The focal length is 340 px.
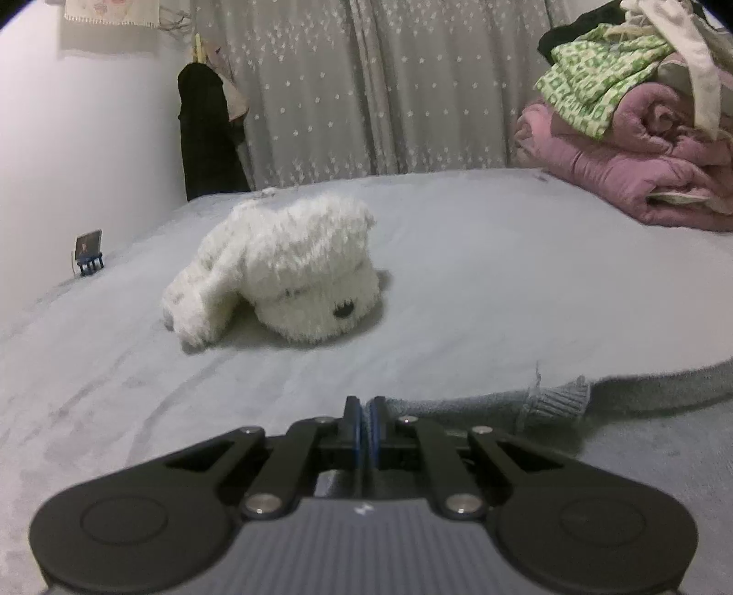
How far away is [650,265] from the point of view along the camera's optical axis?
31.2cm

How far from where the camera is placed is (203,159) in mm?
1750

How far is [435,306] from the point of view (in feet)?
1.01

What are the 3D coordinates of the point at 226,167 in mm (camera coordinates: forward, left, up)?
(1872, 870, 967)

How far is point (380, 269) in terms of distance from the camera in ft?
1.31

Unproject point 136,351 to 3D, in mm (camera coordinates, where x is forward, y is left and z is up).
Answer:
(313, 250, -34)

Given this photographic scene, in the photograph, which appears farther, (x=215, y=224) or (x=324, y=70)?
(x=324, y=70)

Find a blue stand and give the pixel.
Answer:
(89,256)

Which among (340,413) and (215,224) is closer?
(340,413)

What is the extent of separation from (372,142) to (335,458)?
2048 millimetres

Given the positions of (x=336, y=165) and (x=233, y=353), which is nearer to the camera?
(x=233, y=353)

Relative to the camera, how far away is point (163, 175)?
5.254ft

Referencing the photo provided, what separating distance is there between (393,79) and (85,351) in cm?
196.7

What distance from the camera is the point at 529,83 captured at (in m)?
1.45

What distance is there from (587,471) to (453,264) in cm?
33.9

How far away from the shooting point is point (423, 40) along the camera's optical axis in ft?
4.72

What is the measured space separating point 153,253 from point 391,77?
1.66 meters

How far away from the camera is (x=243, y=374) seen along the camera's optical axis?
0.26 meters

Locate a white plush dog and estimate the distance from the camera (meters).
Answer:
[284, 283], 0.265 meters

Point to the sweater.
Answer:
(572, 397)
